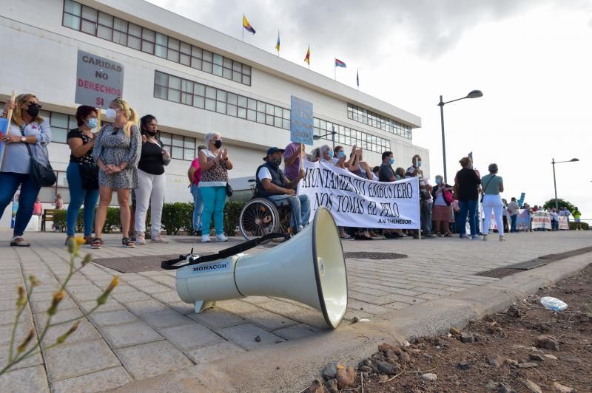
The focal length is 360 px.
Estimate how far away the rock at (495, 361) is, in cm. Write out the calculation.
Edges: (486, 361), (504, 361)
Actual span ≈ 7.6 cm
Span in pixels = 504 - 486 = 18 px
Depth = focal length × actual span / span in pixels = 360 × 7.6 / 18 = 152.0 cm
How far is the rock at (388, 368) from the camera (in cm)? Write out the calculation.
Edges: (373, 363), (399, 368)
Actual span ≈ 10.6 cm
Span in pixels = √((399 - 373)² + (368 - 363)²) = 26 px
Depth = focal length × actual span / span in pixels = 360 × 10.6 / 26 = 146.8 cm
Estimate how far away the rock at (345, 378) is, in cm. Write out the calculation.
Edges: (341, 365), (341, 388)
Actual span ≈ 8.3 cm
Span in pixels = 388 - 365 = 23 px
Depth = focal length × actual span / span in pixels = 360 × 8.3 / 23 = 129.9 cm
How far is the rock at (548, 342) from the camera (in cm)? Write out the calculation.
Edges: (535, 340), (558, 345)
Actual span ≈ 11.6 cm
Span in pixels = √((558 - 535)² + (345 - 340)²) = 24 px
Depth = focal length × actual span / span in pixels = 360 × 11.6 / 24 = 174.0 cm
